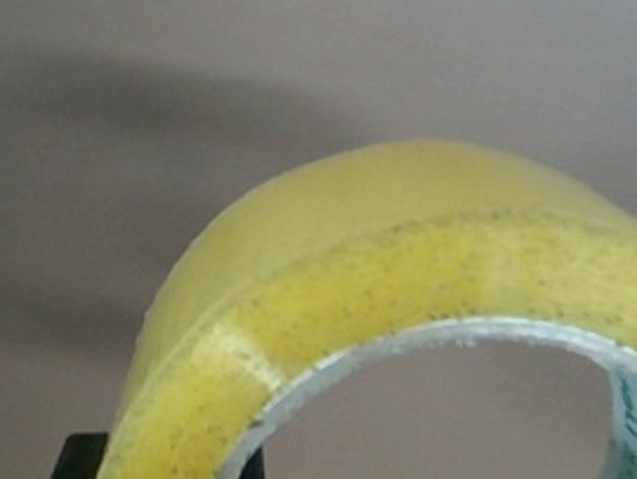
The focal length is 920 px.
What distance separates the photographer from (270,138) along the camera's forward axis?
0.332m

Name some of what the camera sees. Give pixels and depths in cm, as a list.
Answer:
- yellowish tape roll [501, 378]: 35.6 cm

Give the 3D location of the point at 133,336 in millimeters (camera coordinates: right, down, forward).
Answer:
(-72, 37, 355)

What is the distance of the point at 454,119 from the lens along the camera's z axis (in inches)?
12.95

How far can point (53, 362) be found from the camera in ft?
1.181

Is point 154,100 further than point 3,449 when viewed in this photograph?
No

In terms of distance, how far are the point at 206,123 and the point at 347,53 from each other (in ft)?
0.188

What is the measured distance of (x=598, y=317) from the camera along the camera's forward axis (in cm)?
12.5

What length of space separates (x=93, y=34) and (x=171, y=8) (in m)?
0.031

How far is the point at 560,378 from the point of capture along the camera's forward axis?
1.165 feet

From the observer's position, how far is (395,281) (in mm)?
123

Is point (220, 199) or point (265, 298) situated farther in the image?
point (220, 199)

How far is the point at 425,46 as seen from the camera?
12.67 inches

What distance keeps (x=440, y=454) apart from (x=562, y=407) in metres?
0.049

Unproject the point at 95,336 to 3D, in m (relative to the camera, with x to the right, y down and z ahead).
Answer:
(-0.088, 0.038, 0.356)

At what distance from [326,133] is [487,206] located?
0.211 meters

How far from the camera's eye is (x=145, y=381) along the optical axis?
0.418ft

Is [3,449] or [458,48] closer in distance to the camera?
[458,48]
